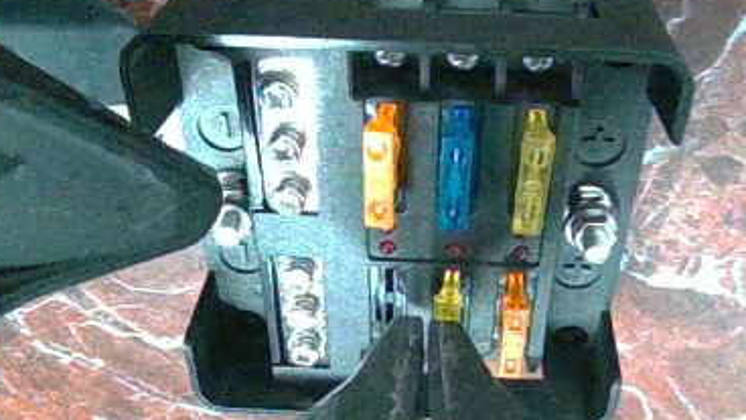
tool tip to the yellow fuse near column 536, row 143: 1.8 inches.
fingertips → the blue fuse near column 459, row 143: 1.6 inches.
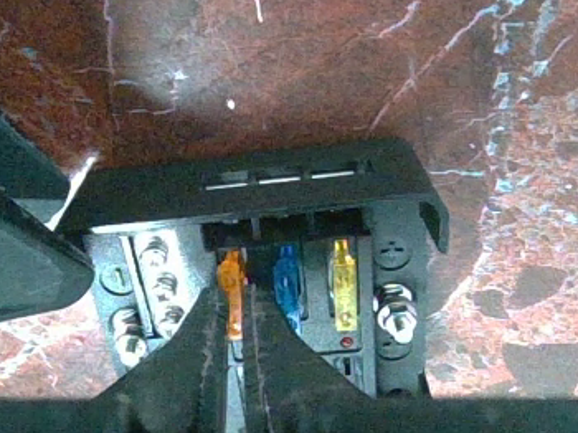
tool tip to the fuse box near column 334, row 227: 1.2 inches.
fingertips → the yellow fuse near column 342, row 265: 1.2 inches.
